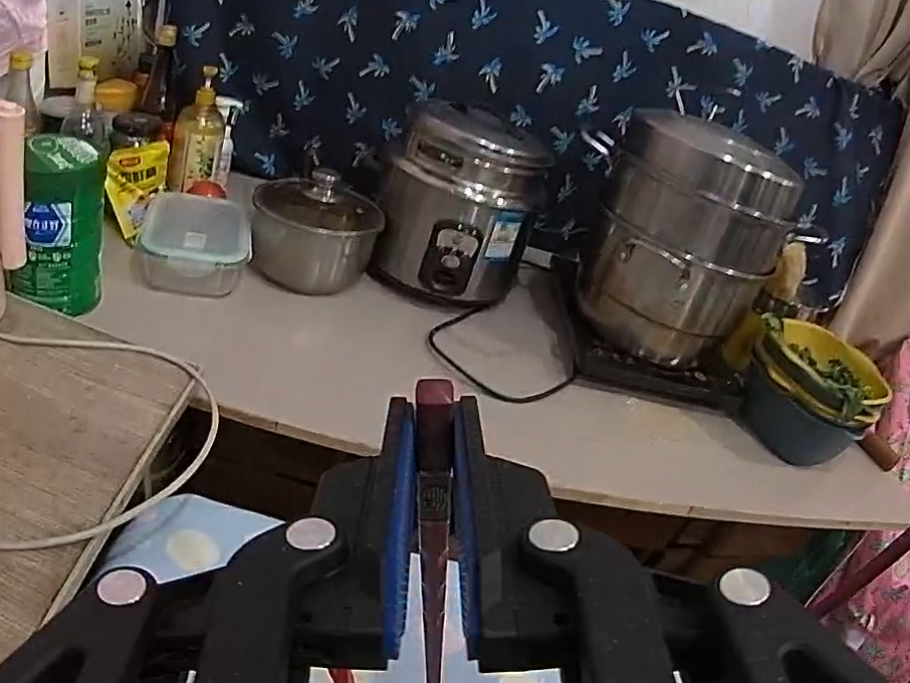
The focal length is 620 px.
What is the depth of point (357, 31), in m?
1.025
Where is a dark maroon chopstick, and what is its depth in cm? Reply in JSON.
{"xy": [432, 506], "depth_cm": 11.6}
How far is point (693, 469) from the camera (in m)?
0.696
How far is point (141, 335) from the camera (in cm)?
64.4
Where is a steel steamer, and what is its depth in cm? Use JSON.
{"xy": [693, 234], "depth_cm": 74.5}
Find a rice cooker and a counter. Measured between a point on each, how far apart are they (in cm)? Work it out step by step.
Rice cooker: pixel (462, 214), depth ≈ 83.8 cm
Counter: pixel (350, 344), depth ≈ 76.0 cm
Offset in the image plane ≈ 21.9 cm
Depth offset = 83.8 - 76.0 = 7.8 cm
Straight-line distance = √(offset in the image plane² + depth offset²) = √(21.9² + 7.8²) = 23.2 cm
